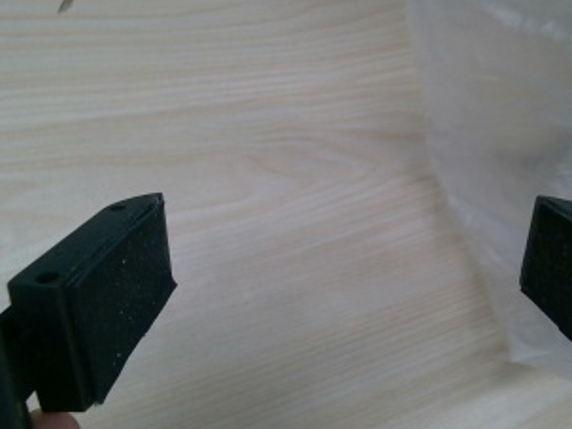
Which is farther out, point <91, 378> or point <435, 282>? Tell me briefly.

The farther one is point <435, 282>.

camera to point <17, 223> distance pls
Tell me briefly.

16.8 cm from the camera.

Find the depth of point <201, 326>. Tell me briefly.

Approximately 15.6 cm.

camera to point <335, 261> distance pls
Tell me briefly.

Looks like 17.6 cm.

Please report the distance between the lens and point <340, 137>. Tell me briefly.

It's 21.4 cm away.

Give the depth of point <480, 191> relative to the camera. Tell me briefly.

Close to 21.0 cm.

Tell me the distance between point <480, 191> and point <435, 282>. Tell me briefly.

My estimate is 6.5 cm.

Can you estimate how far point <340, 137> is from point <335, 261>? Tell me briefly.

About 7.2 cm apart.

